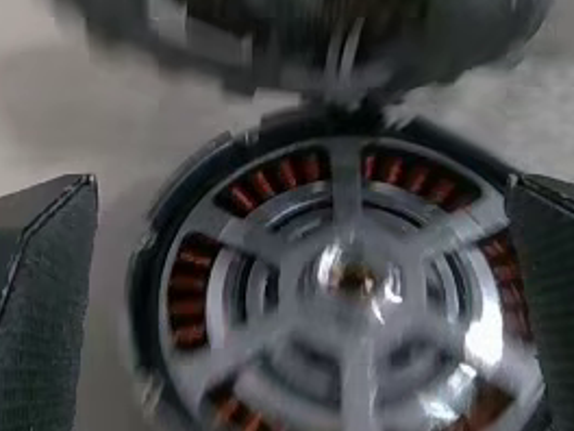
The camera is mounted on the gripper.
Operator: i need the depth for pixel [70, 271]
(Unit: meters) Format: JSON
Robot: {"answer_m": 0.09}
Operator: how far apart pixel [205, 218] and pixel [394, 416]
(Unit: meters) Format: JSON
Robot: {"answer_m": 0.05}
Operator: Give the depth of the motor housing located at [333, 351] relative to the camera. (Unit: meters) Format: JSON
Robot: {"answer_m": 0.15}
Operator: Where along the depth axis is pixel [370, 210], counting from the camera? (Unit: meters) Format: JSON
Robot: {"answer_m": 0.17}
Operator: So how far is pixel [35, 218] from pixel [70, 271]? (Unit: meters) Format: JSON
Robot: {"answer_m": 0.01}
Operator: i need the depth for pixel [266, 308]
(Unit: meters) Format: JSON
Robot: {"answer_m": 0.16}
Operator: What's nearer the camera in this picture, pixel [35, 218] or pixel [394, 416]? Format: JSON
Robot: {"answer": "pixel [35, 218]"}
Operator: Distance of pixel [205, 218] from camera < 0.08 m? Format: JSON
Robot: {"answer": false}
